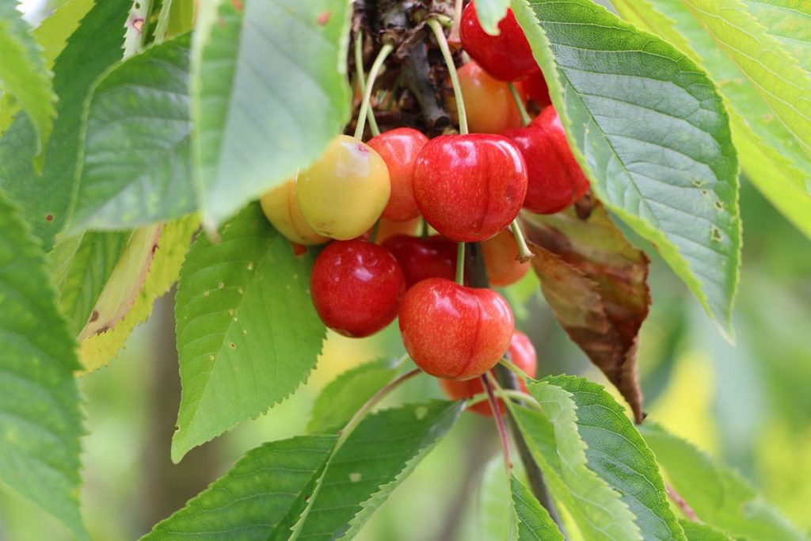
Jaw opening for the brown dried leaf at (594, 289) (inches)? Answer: 0.9
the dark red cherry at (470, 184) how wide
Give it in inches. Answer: 0.8
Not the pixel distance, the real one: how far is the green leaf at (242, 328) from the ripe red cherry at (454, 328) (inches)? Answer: 1.9
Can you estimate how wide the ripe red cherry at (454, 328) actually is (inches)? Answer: 0.9
